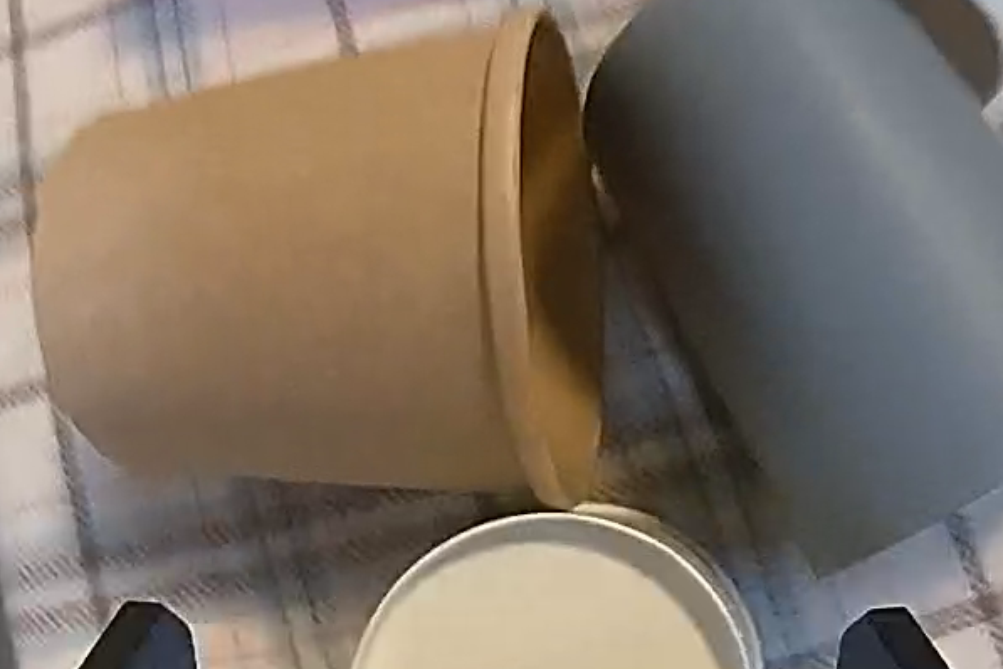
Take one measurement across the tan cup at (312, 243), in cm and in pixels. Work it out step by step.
Actual size ≈ 6.9 cm
Edge pixels: (287, 71), (347, 482)
Apparent size = √((347 - 287)² + (482 - 71)²) = 415 px
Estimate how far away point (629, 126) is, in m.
0.177
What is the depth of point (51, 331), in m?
0.166
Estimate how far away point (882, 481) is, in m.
0.149
